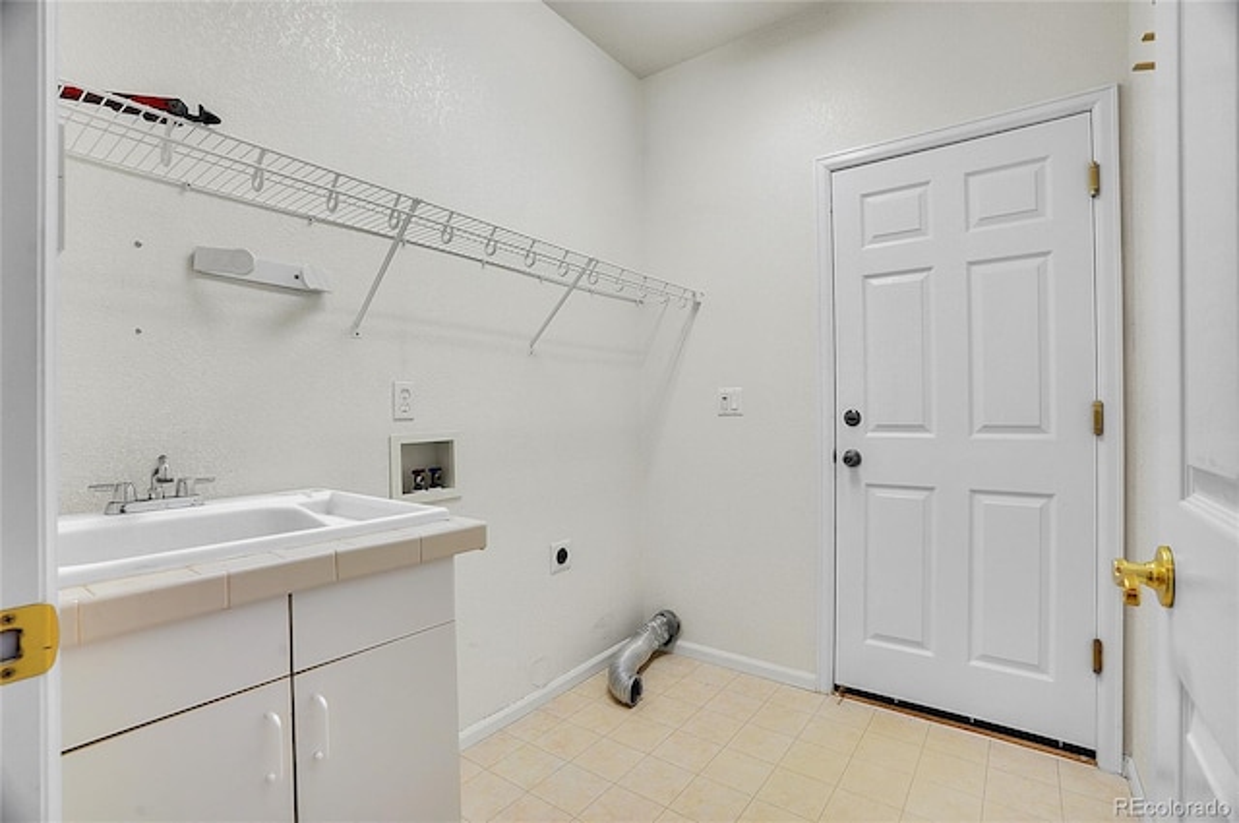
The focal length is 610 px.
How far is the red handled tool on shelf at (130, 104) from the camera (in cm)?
115.0
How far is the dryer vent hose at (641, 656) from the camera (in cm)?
239.8
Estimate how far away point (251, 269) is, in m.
1.430
